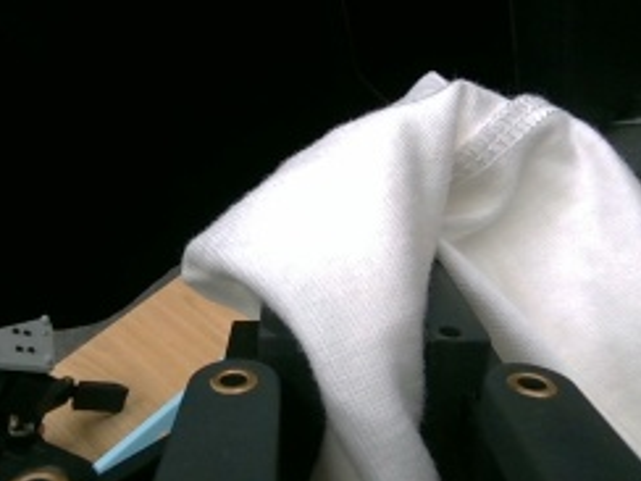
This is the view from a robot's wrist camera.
depth of the surface at (109, 442) = 0.43 m
distance between the surface at (109, 364) and the surface at (51, 400) = 0.13 m
the surface at (545, 48) depth = 1.34 m
Euclidean distance the surface at (545, 48) to the surface at (623, 32) = 0.38 m
depth at the surface at (623, 32) = 1.56 m
distance camera to the surface at (109, 364) = 0.50 m
the surface at (51, 400) z distance from camera = 0.37 m
